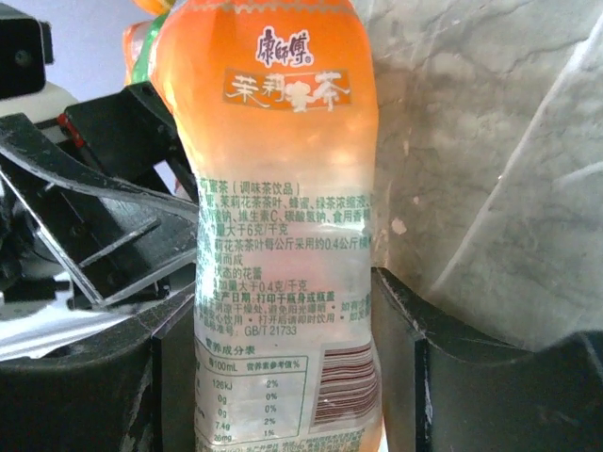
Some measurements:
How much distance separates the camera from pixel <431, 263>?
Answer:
approx. 13.2cm
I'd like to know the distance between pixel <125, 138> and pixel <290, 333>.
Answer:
approx. 19.0cm
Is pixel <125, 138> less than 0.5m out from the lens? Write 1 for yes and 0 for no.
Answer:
1
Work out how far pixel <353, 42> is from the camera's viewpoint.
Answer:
approx. 10.5cm
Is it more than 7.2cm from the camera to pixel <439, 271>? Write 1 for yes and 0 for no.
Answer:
1
